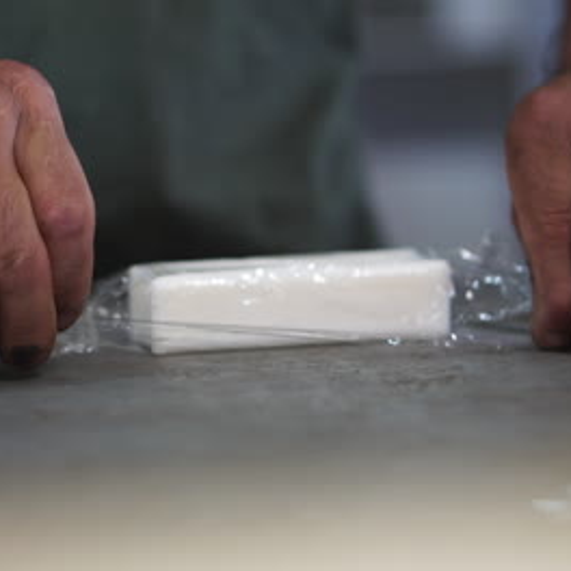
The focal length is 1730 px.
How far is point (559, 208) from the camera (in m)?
0.520
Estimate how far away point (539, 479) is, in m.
0.391
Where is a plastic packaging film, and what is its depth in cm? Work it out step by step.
Location: (308, 299)
Edges: (65, 334), (528, 286)
Size in pixels = sqrt((528 - 65)^2 + (334 - 286)^2) = 465 px
Actual size: about 14.5 cm
Distance = focal length * actual size / size in pixels = 1730 * 14.5 / 465 = 53.9 cm
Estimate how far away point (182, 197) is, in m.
0.703
